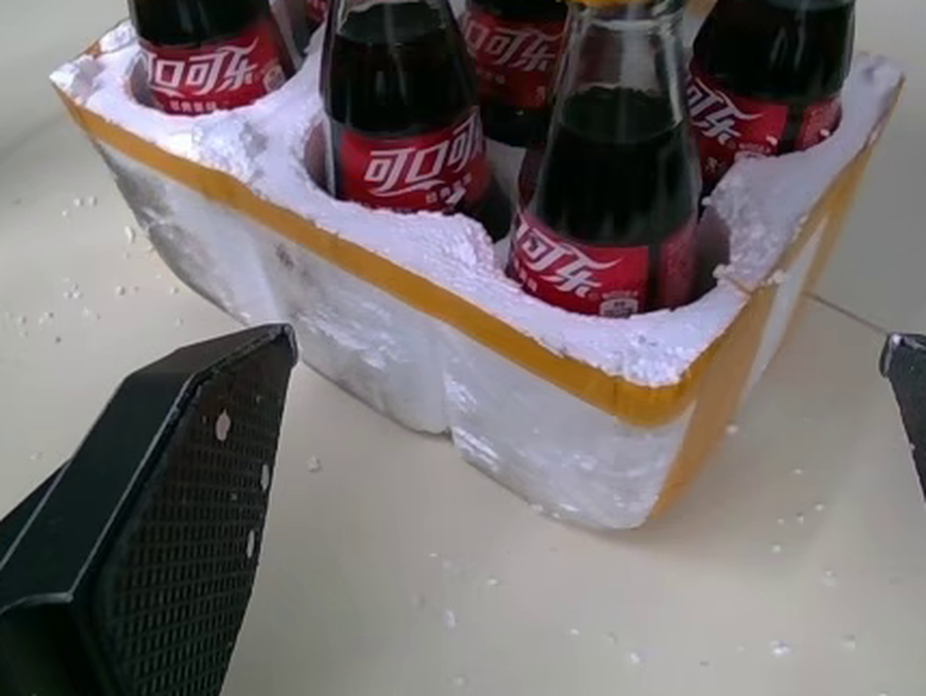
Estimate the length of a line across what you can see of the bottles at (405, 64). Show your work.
Actual span: about 4.2 cm
Endpoints: (321, 66), (472, 63)
Apparent span = sqrt((472 - 321)^2 + (66 - 63)^2) = 151 px
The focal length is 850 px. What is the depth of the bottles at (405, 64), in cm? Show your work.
Distance from the camera = focal length * actual span / apparent span = 850 * 4.2 / 151 = 23.6 cm
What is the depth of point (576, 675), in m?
0.26
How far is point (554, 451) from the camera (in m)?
0.25
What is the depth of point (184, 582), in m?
0.07
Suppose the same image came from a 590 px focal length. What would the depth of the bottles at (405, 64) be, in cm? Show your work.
Distance from the camera = focal length * actual span / apparent span = 590 * 4.2 / 151 = 16.4 cm
